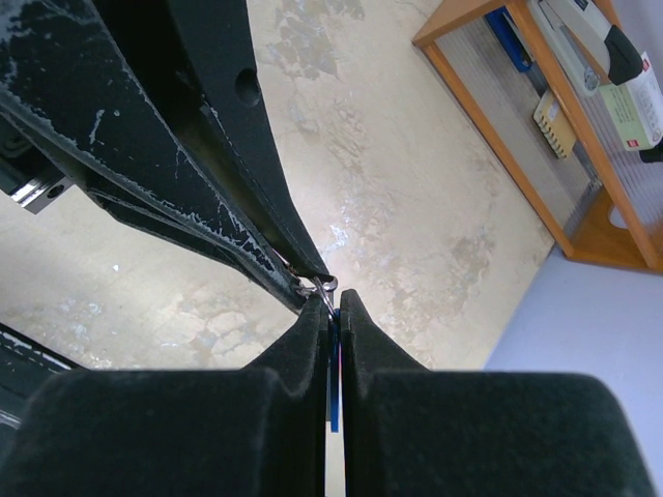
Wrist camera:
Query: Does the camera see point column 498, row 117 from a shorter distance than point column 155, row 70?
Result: No
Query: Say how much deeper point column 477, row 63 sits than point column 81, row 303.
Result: 8.2 in
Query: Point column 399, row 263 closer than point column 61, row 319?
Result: No
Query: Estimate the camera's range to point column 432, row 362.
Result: 24.5 in
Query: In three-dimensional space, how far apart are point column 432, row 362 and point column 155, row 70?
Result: 23.7 in
